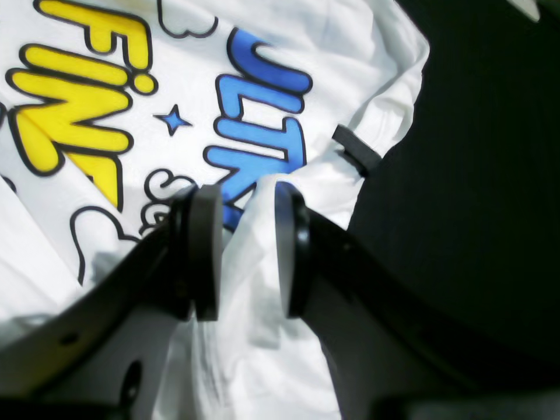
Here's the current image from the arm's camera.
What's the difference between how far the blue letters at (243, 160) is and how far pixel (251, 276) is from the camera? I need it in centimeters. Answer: 4
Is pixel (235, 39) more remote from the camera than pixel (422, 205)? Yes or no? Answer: No.
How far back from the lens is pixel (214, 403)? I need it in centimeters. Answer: 17
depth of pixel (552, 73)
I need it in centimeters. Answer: 52
